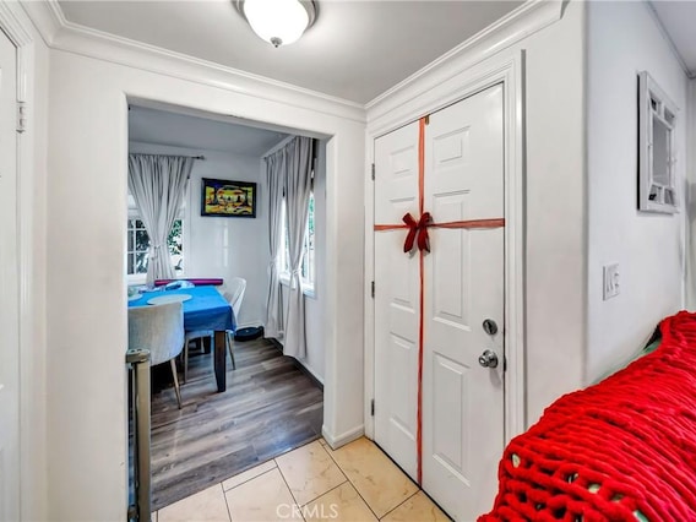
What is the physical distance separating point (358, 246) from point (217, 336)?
1.60m

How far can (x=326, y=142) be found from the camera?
204 centimetres

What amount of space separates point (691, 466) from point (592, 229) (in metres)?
0.66

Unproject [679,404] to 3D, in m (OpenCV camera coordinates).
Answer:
(0.80, 0.35, 0.68)

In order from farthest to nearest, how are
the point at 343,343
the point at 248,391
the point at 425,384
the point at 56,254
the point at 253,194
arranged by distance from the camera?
1. the point at 253,194
2. the point at 248,391
3. the point at 343,343
4. the point at 425,384
5. the point at 56,254

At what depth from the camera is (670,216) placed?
1.45 m

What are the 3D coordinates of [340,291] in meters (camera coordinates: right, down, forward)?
(-0.05, 0.20, 2.01)

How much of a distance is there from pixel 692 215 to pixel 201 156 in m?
4.67

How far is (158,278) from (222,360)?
1743mm

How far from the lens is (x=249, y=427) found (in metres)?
2.27

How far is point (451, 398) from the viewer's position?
4.84 feet

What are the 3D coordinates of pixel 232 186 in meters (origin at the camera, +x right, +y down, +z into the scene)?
(-1.56, -1.01, 4.20)

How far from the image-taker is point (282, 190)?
3.69 metres

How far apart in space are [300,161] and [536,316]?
2.60m

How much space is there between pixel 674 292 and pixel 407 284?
142cm

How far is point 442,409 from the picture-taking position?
1.52 m

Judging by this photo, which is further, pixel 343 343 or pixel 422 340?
pixel 343 343

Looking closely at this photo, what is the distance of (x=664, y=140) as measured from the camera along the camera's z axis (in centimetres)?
141

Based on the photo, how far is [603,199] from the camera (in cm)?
100

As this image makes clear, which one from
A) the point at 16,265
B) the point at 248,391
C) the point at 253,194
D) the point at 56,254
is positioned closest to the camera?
the point at 16,265

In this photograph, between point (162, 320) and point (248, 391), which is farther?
point (248, 391)

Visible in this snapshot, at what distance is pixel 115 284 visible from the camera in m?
1.42

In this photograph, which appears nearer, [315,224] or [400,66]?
[400,66]
